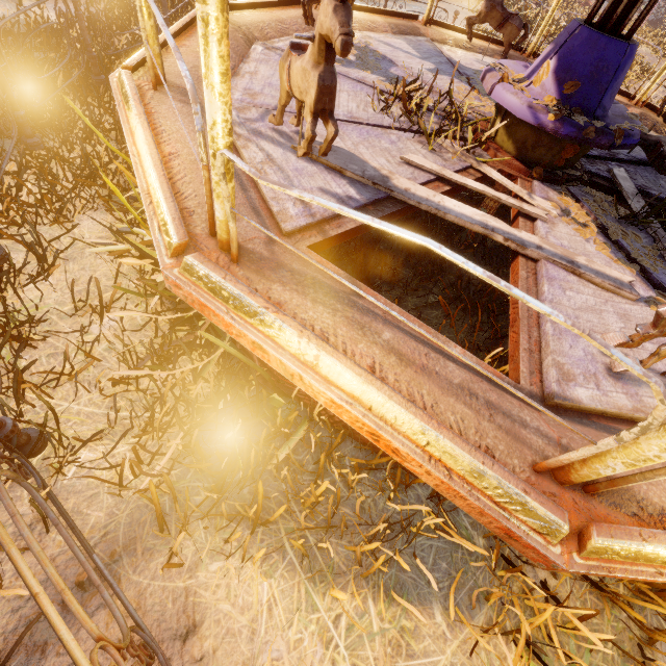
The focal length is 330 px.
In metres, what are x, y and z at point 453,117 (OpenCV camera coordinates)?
(1.36, -2.44, 3.76)

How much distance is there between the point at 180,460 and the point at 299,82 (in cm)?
276

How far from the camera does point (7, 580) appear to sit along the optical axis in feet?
6.07

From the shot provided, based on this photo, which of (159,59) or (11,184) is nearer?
(159,59)

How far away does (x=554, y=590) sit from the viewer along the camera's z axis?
2.03 meters

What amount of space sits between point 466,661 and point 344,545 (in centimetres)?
85

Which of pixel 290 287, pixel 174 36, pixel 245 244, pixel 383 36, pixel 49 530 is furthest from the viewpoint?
pixel 383 36

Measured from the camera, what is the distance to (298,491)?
2.40 meters

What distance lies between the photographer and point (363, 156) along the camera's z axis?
287cm

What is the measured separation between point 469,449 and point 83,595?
2267mm

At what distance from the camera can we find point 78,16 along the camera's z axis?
462cm

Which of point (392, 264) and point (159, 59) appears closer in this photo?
point (159, 59)

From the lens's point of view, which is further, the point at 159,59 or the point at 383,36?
the point at 383,36

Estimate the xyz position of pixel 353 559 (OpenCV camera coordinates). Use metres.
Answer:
(0.13, 1.42, 2.09)

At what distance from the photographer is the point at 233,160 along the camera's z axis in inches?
47.2

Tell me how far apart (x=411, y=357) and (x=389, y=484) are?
1.23m

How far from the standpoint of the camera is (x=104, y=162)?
4.71m

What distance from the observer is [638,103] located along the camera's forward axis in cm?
543

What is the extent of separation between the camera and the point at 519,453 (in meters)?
1.45

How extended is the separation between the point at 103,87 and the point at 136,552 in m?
7.06

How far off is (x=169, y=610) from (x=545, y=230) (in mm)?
3713

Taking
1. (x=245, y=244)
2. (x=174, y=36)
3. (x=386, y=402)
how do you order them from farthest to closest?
1. (x=174, y=36)
2. (x=245, y=244)
3. (x=386, y=402)

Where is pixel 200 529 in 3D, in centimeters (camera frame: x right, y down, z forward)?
(-88, 130, 221)
